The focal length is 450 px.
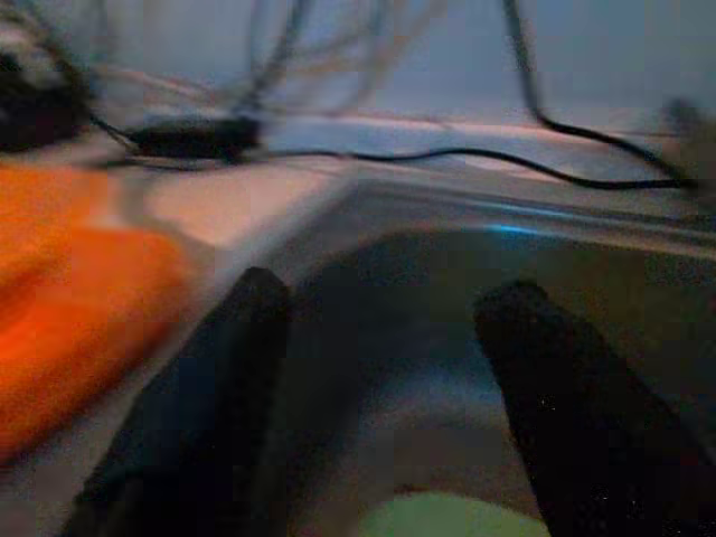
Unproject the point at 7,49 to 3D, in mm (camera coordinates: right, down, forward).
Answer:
(-398, -241, 507)

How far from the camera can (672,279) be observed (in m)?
0.281

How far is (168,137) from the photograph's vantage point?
46.9 cm

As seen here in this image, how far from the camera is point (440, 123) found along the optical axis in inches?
15.80

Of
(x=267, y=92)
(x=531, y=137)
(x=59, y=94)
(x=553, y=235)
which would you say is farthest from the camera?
(x=59, y=94)

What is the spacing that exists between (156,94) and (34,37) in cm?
16.7

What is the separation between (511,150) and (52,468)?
36.2cm

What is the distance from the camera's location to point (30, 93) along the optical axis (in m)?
0.524

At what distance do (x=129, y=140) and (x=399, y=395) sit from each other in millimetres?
396

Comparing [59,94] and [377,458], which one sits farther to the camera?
[59,94]

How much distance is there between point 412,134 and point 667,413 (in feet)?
1.228

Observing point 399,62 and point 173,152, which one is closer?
point 399,62

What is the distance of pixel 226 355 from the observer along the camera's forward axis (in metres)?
0.069

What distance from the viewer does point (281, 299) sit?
0.315 feet

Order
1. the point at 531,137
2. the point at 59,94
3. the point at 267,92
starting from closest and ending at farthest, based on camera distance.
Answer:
the point at 531,137 → the point at 267,92 → the point at 59,94

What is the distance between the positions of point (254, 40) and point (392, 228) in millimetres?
243

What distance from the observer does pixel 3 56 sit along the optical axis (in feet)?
1.643

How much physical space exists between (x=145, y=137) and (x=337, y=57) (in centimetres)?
22.9

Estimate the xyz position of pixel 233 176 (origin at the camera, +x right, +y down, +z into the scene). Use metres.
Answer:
(-0.118, -0.081, 0.423)

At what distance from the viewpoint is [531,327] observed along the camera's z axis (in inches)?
3.24

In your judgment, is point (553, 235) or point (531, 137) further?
point (531, 137)

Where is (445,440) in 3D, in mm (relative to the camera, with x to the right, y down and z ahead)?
(70, 142, 355)

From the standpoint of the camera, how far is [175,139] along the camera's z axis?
467 millimetres
